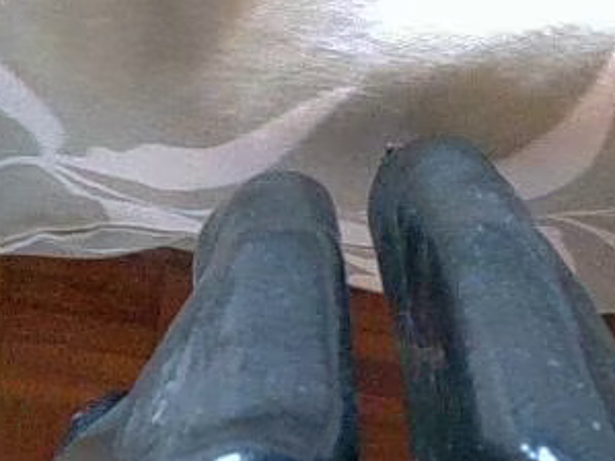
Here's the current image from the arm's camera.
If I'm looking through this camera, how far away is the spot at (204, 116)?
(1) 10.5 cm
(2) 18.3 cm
1
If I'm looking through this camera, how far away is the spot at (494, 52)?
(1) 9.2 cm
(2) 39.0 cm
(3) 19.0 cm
1
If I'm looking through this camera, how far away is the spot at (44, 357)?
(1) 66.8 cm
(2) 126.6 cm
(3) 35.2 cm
1
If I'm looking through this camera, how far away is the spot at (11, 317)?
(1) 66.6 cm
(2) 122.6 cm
1
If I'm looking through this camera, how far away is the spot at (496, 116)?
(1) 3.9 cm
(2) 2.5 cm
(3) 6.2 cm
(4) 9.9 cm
4
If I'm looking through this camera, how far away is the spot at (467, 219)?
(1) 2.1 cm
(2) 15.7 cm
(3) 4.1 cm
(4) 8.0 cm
4
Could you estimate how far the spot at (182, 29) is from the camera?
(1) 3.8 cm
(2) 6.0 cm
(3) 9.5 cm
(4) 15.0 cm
3
